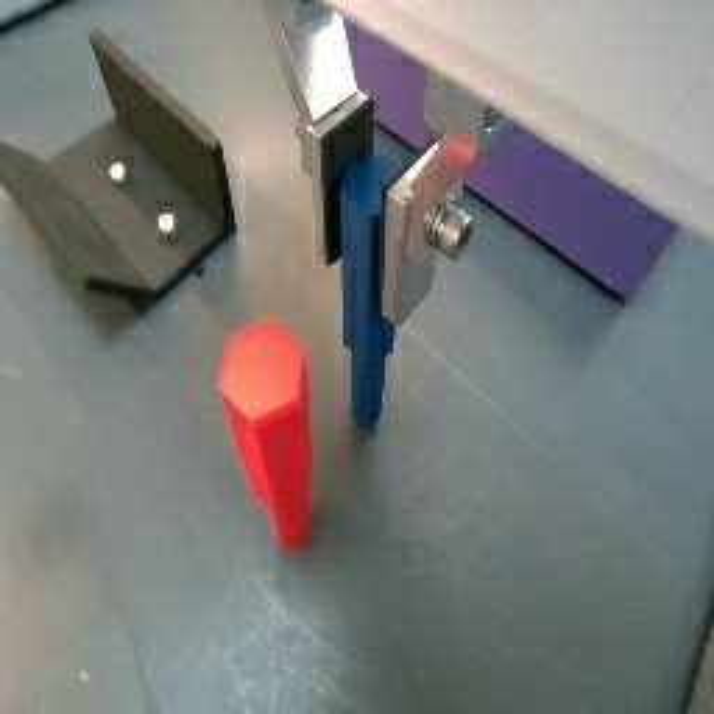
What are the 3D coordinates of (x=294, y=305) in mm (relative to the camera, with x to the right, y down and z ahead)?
(-31, -21, 243)

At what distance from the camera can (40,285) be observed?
0.244 m

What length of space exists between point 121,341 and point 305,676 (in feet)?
0.514

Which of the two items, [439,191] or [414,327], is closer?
[439,191]

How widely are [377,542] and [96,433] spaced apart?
14.0 centimetres

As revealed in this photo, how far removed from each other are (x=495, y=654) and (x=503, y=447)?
0.070 meters

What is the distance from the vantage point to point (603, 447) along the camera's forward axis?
0.213m

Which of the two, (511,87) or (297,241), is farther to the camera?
(297,241)

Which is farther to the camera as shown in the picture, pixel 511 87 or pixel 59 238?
pixel 59 238

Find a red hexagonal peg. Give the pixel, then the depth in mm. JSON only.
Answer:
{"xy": [274, 419], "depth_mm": 106}

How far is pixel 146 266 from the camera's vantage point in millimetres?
244

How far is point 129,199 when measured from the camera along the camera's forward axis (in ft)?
0.872

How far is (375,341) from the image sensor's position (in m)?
0.166

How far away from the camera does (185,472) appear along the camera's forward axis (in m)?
0.201

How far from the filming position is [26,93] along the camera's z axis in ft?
1.042

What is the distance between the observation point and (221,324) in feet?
0.776

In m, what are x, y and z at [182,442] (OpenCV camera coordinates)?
(-0.079, 0.031, 0.207)
